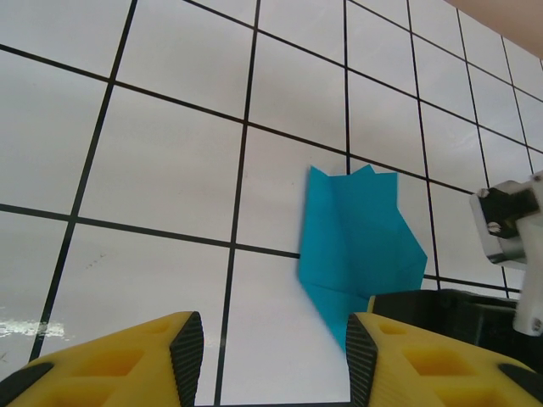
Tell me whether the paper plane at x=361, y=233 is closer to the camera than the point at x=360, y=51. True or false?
true

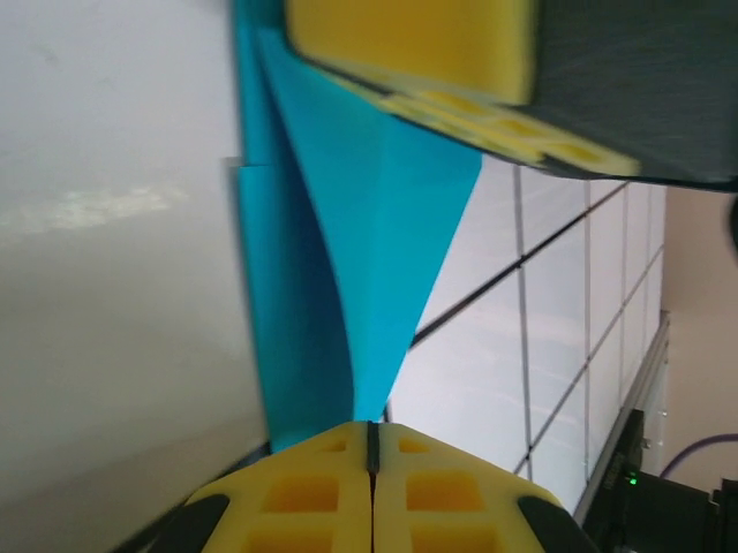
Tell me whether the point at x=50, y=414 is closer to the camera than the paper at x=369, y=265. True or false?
true

